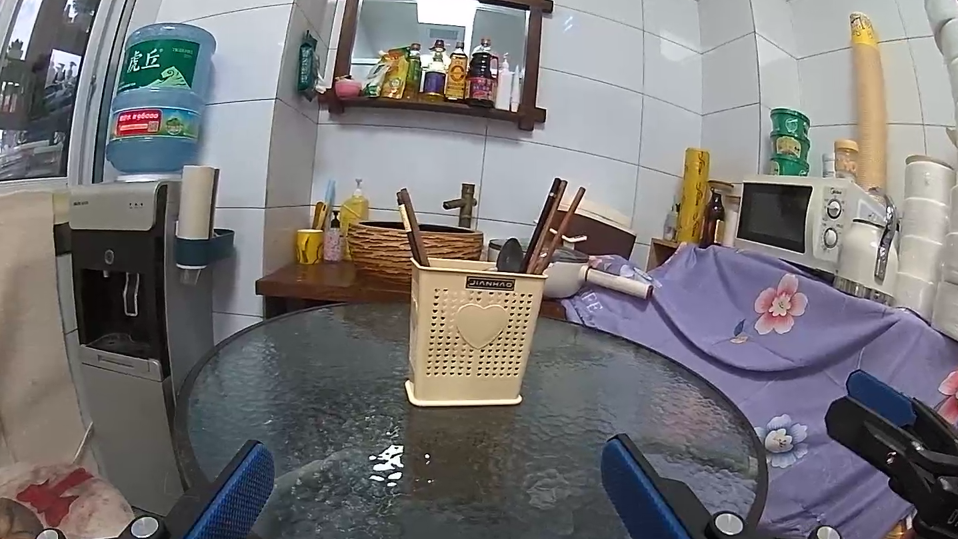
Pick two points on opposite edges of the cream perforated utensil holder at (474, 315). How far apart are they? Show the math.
Physical size ≈ 13.6 cm
Opposite edges: (410, 331), (532, 338)
Apparent size = √((532 - 410)² + (338 - 331)²) = 122 px
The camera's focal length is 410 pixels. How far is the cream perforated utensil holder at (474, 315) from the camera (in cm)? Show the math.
Distance = focal length × physical size / apparent size = 410 × 13.6 / 122 = 45.7 cm
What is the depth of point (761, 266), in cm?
84.4
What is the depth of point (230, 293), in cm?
104.4
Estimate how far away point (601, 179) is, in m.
1.36
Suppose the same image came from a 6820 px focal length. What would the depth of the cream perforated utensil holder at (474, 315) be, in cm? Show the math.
Distance = focal length × physical size / apparent size = 6820 × 13.6 / 122 = 760.3 cm
